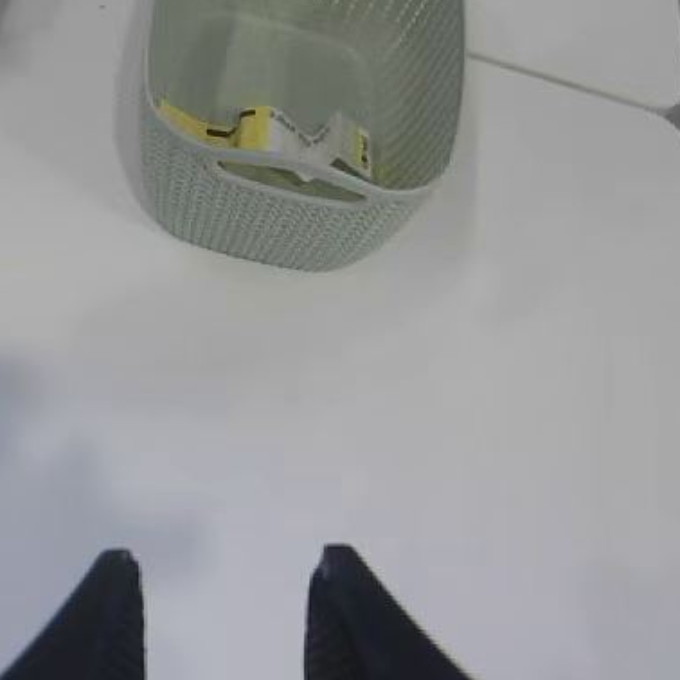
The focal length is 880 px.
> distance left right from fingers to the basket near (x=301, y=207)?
Right by 4.2 centimetres
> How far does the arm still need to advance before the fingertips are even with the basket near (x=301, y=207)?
About 30.3 centimetres
